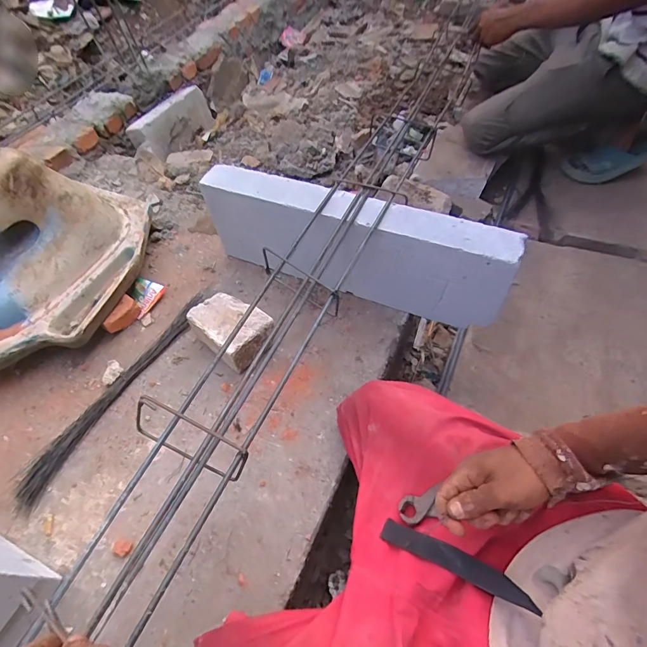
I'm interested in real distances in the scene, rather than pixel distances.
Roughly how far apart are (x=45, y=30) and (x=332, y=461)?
6.469ft

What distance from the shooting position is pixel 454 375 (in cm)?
88.1

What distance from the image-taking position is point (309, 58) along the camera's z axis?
156.9cm

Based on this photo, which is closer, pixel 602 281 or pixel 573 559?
pixel 573 559

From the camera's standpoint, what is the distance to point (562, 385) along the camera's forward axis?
0.830 m

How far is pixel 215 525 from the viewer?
0.589 metres

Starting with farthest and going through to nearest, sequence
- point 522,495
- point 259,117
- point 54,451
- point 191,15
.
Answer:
point 191,15, point 259,117, point 54,451, point 522,495

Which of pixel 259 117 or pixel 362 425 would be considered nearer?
pixel 362 425

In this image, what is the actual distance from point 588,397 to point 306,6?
2.260 m

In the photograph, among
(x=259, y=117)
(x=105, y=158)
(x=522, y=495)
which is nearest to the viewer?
(x=522, y=495)

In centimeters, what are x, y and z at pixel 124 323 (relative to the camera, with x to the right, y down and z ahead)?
(-40.8, 0.1, 80.6)

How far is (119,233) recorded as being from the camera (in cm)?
87.4

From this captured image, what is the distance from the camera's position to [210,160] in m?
1.180

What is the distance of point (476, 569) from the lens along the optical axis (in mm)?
394

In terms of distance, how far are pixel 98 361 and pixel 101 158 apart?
787 mm

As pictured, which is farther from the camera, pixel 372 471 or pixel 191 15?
pixel 191 15

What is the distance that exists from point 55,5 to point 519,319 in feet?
6.791

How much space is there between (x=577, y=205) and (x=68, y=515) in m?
1.375

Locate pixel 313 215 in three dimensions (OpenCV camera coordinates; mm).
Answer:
(-19, -191, 695)

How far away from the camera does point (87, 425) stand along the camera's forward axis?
68.7 centimetres

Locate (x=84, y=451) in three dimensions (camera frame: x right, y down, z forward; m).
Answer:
(-0.414, 0.222, 0.679)

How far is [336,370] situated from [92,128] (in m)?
1.106

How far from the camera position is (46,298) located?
76.1cm
